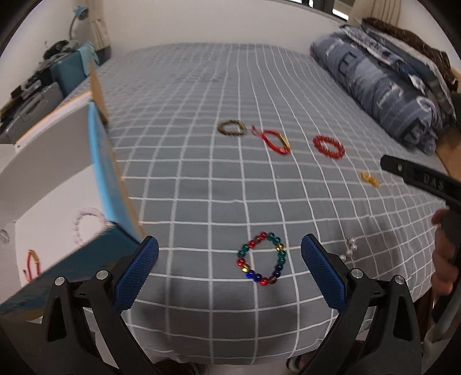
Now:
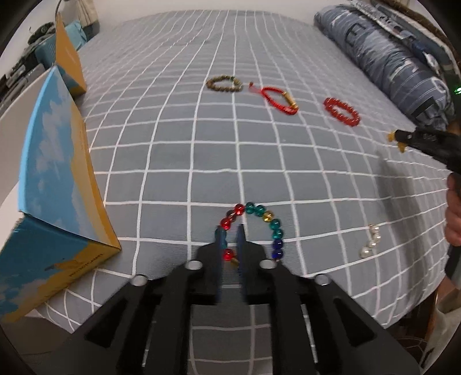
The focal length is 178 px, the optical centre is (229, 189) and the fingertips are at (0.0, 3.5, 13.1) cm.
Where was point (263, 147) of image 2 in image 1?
[263, 183]
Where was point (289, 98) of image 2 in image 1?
[283, 140]
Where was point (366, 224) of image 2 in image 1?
[343, 238]
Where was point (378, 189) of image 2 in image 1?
[356, 210]
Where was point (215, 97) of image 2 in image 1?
[225, 141]
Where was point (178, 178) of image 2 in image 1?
[200, 205]
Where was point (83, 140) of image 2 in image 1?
[117, 169]
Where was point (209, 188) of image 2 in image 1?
[224, 213]
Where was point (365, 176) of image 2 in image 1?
[345, 201]
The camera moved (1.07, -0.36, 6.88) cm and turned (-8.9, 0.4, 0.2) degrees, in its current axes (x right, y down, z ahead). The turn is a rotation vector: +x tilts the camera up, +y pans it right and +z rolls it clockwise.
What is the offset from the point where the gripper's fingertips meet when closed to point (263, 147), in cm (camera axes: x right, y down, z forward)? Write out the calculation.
In image 1: (263, 183)
Lens distortion: small
With the camera's turn undone = (263, 183) rotated by (8.9, -0.4, -0.2) degrees = (262, 155)
Parallax in y = 155 - 147 = 8 px, too small to triangulate
Depth by eye ~ 19.7 cm
Right of the camera ~ 4.0 cm
Down from the camera ~ -4.8 cm
Offset = (right, down, depth) - fingertips = (4.0, -4.8, 19.7) - (0.0, 3.5, 13.1) = (4.0, -8.3, 6.6) cm
Between the fingers? no
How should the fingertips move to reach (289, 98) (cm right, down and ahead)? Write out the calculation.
In image 1: (283, 140)
Lens distortion: too large to triangulate
Depth by eye ~ 24.3 cm
Right of the camera ~ 9.5 cm
Down from the camera ~ -14.4 cm
Offset = (right, down, depth) - fingertips = (9.5, -14.4, 24.3) - (0.0, 3.5, 13.1) = (9.5, -17.9, 11.2) cm
Between the fingers? no
